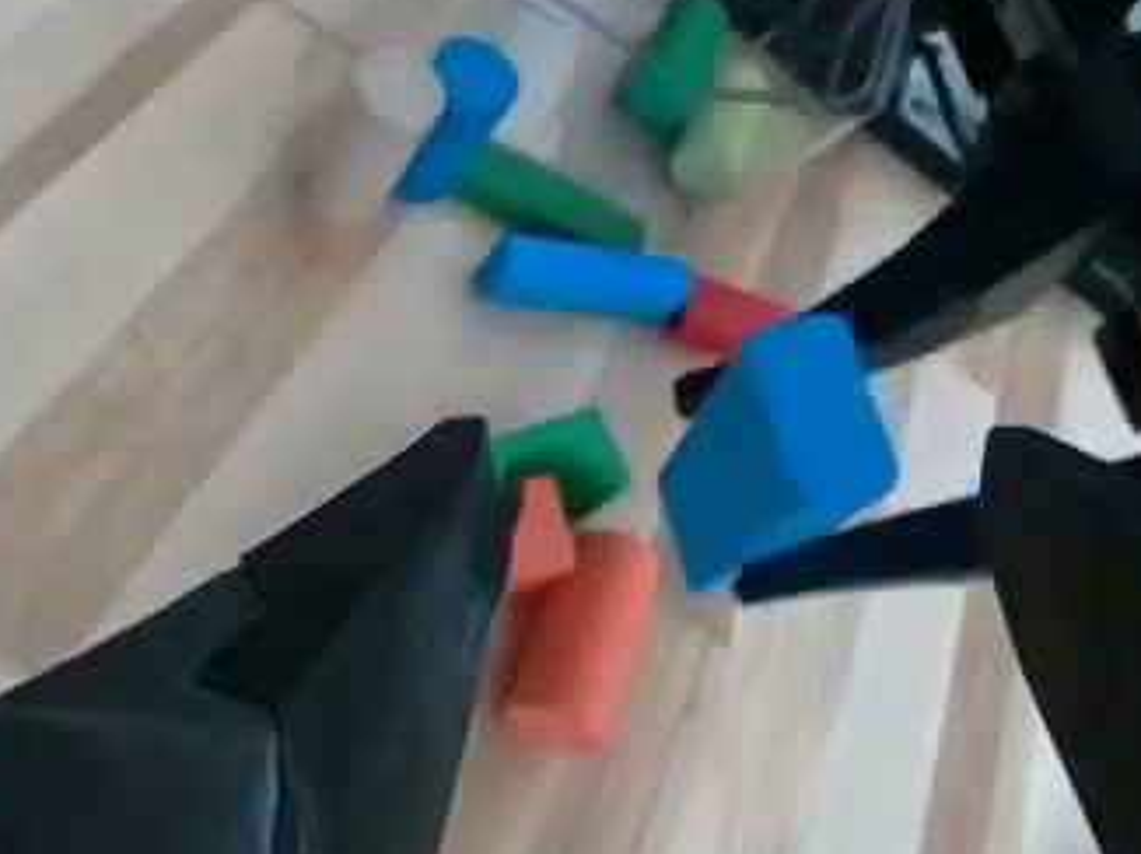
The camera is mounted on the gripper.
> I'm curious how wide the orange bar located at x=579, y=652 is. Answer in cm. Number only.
3.3
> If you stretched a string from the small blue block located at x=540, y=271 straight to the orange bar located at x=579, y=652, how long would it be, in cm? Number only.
13.1
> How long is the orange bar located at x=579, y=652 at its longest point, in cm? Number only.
6.4
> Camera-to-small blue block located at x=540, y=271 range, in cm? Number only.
39.5
